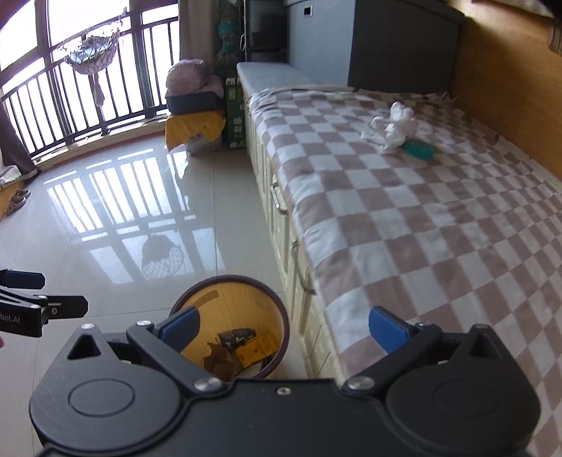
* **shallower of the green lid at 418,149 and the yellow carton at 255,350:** green lid
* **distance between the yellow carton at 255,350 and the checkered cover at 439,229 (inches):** 20.1
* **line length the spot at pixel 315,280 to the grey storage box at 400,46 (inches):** 25.7
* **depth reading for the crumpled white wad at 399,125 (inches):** 13.7
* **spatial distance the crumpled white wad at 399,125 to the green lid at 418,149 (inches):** 2.0
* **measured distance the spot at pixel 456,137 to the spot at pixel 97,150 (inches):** 93.3
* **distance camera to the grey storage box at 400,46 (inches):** 18.9
